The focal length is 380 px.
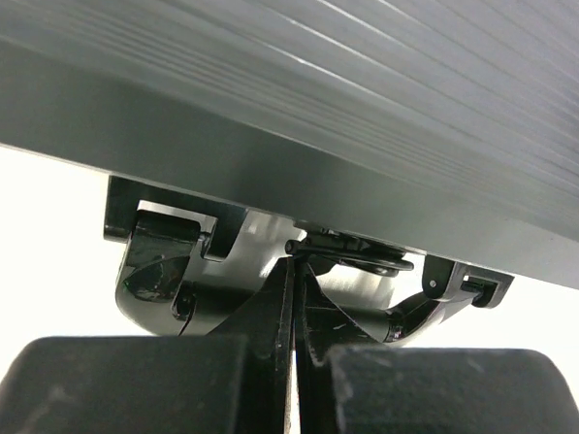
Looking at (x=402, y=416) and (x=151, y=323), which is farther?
(x=151, y=323)

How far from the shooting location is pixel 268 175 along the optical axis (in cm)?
8.5

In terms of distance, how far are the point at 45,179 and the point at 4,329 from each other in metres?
0.053

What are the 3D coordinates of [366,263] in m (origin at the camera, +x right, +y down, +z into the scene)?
(0.029, 0.018, 0.143)

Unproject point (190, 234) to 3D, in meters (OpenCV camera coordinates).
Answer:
(-0.030, 0.005, 0.114)

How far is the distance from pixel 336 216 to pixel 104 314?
3.89 inches

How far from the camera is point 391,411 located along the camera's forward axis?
0.098 feet

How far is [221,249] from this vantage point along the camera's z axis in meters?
0.117

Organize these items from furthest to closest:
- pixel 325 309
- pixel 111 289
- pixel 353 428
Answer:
pixel 111 289 → pixel 325 309 → pixel 353 428

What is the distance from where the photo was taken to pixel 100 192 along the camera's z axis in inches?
5.14

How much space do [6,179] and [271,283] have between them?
90 mm

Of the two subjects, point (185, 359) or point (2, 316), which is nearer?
point (185, 359)

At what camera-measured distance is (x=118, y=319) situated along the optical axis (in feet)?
0.468

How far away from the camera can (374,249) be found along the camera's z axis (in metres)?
0.143

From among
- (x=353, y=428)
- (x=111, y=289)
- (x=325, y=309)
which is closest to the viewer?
(x=353, y=428)

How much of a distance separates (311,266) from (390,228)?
44 mm

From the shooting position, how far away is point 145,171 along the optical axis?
0.077 m

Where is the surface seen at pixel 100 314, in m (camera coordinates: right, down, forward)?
(-0.070, 0.036, 0.139)

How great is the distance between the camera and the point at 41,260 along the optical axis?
0.128 m

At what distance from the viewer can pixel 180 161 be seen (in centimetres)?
7.8

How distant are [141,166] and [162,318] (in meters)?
0.068

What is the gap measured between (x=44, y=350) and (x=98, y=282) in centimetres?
11.4

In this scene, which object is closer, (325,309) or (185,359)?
(185,359)
